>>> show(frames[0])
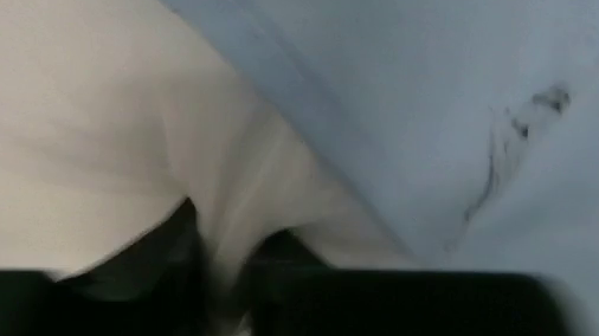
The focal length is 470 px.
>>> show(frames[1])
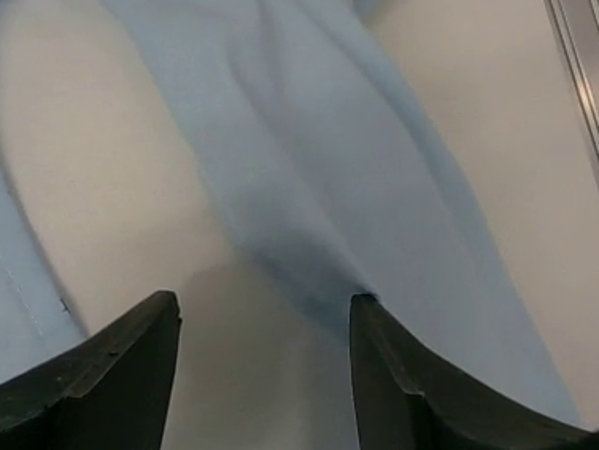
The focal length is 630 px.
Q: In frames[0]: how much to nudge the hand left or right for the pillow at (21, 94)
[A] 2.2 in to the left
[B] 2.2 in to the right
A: A
